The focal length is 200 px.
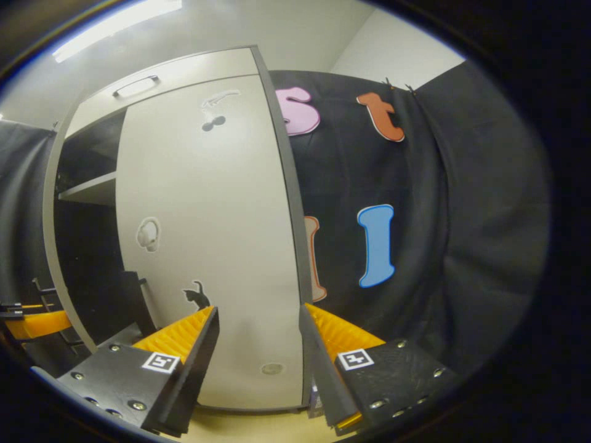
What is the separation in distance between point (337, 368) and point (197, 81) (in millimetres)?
437

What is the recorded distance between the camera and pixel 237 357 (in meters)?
0.222

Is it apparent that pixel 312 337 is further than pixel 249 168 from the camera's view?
No

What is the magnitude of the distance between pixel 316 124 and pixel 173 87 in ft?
1.457

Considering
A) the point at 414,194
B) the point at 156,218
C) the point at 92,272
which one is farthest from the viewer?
the point at 414,194

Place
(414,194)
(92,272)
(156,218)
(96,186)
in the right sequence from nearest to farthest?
(156,218)
(96,186)
(92,272)
(414,194)

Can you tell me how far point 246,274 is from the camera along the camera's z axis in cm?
22.8

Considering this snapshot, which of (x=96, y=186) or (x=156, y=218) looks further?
(x=96, y=186)

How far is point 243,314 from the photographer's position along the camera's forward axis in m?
0.226

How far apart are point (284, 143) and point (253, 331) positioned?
292 millimetres

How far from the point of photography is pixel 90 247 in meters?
0.292

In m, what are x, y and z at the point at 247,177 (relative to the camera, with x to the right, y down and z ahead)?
(-0.057, -0.062, 0.233)

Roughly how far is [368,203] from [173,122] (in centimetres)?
55.2

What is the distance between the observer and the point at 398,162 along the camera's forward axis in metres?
0.615

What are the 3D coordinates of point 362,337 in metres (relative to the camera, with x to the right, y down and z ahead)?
(0.043, 0.075, 0.093)

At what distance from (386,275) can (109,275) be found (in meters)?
0.857

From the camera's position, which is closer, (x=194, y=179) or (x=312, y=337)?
(x=312, y=337)

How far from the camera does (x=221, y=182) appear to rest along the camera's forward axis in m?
0.228

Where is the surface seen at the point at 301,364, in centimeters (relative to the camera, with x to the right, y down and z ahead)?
(2.4, 25.1, 23.4)

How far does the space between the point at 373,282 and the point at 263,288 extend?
1.601ft

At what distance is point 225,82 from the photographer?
239 millimetres

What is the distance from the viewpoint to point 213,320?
11.4cm

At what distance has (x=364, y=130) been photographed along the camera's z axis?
0.596 m
